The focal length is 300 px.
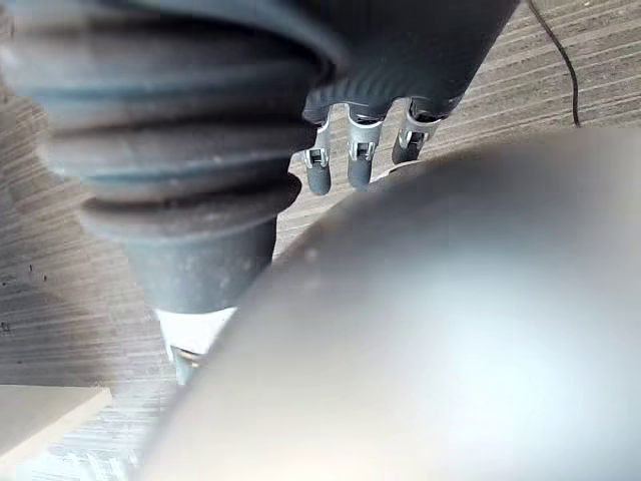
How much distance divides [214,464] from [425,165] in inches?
3.28

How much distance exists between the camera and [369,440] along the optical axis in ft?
0.172

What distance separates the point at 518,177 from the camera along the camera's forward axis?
0.212 ft

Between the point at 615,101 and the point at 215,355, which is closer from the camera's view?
the point at 215,355

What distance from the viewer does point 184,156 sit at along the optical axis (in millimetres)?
47

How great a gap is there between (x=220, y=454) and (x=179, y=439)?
0.48 inches

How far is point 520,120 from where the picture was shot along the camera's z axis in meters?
0.601

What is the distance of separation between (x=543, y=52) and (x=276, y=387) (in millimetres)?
773

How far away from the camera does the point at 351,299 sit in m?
0.060

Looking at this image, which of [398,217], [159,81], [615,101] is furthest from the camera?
[615,101]

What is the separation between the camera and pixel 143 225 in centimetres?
6.0

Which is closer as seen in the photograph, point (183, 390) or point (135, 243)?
point (135, 243)

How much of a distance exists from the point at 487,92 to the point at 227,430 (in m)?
0.743

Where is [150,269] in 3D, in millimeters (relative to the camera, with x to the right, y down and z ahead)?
(-36, 4, 68)

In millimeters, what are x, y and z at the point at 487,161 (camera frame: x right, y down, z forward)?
(39, -20, 69)

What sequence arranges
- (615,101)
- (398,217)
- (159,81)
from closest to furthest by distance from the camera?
(159,81), (398,217), (615,101)

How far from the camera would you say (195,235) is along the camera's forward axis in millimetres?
53

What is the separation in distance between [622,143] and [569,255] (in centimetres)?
4.0

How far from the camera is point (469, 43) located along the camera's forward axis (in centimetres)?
7.2

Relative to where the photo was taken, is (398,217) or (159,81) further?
(398,217)

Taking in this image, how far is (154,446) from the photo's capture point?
3.53 inches

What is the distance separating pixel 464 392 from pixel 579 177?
0.168 ft

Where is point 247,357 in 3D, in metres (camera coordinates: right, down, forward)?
(-0.014, 0.022, 0.062)
